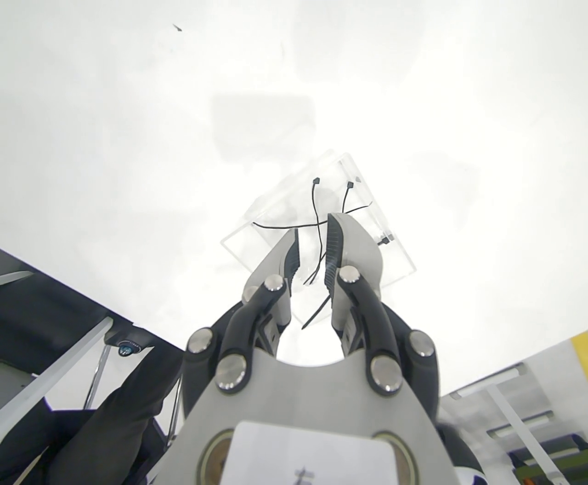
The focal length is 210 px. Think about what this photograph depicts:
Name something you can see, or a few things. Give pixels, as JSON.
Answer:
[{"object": "clear plastic plate", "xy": [399, 262]}]

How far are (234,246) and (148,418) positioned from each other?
0.76 meters

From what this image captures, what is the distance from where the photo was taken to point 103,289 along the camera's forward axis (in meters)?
0.19

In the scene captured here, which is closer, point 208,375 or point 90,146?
point 208,375

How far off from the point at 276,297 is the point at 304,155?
10.3cm

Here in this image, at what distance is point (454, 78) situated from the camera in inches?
5.04

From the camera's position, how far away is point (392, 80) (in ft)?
0.42

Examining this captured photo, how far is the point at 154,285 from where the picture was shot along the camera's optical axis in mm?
191

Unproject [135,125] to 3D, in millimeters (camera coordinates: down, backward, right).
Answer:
(-67, -137, -118)

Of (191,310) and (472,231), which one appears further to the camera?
(191,310)

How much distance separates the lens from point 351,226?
110 mm

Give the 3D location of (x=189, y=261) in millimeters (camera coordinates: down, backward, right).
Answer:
(31, -181, -108)

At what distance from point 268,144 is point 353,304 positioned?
118 millimetres

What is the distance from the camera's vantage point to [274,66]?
0.12 m

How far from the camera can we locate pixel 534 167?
15.1cm

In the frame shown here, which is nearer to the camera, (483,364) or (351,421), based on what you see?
(351,421)

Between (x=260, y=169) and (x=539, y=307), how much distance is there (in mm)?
305

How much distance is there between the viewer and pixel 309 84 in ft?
0.42
